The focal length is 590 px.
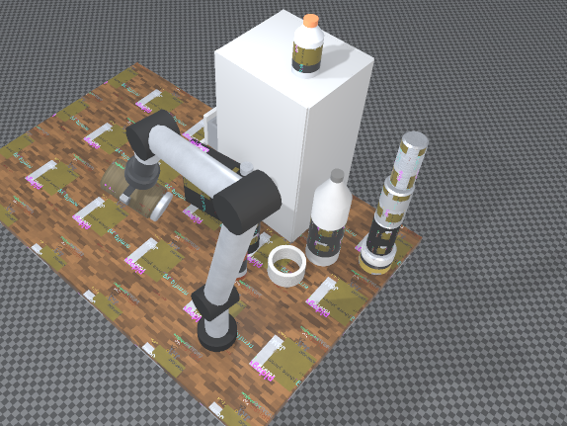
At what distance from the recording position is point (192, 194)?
160.7cm

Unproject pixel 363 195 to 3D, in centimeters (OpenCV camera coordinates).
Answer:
(35.3, -8.0, 267.1)

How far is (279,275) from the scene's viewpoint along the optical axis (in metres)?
1.47

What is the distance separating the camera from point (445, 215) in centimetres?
262.6

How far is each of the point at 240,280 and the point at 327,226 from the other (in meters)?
0.27

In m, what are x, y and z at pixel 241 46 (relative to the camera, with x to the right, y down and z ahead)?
(-0.095, -0.377, 1.331)

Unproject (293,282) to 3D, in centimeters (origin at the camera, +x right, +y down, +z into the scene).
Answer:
(2.5, 17.3, 149.1)

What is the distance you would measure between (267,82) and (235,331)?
0.57 m

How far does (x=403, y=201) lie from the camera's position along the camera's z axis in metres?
1.32

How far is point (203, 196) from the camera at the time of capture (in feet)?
5.17

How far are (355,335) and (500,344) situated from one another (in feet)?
1.76

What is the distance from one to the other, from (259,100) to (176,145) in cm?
34.8

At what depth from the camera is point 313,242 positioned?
148.9cm

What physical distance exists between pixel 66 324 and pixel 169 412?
528 millimetres

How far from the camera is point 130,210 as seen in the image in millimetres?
1622

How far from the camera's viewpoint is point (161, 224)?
62.87 inches

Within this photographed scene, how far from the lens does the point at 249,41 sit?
1346 millimetres

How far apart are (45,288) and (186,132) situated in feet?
3.12
